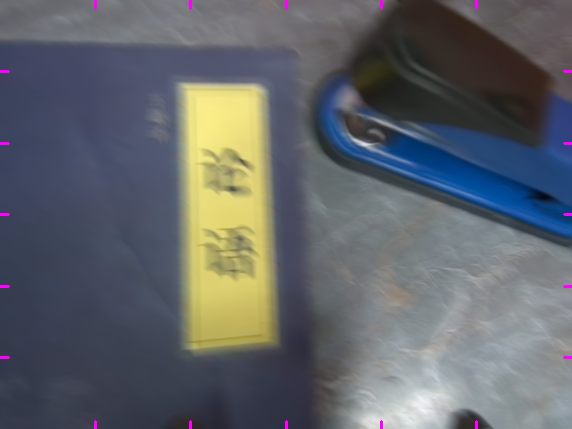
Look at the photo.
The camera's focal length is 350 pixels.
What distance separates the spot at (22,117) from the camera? Approx. 13.9cm.
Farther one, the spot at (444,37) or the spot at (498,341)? The spot at (498,341).
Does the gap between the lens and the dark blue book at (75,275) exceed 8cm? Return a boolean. True
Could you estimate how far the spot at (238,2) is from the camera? Approx. 16.4cm.
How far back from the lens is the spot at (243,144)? Approx. 14.1cm.
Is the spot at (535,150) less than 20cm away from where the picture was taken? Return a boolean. True
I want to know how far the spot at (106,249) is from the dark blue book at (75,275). Approx. 1.2cm.
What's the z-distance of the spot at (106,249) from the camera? Approx. 13.1cm.
